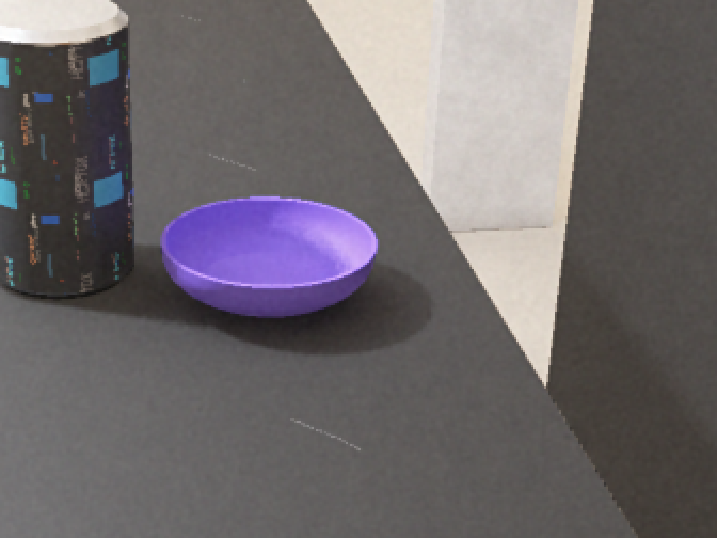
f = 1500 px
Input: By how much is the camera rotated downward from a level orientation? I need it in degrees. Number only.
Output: 25
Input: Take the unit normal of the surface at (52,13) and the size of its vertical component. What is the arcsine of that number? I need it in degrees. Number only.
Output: 90
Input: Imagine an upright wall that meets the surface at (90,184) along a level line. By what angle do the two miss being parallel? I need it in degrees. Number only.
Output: 0
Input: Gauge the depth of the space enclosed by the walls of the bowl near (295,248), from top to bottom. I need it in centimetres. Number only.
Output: 2.1
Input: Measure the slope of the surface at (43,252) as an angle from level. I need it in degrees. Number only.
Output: 90
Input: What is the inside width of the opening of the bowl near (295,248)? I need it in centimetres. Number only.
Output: 9.1
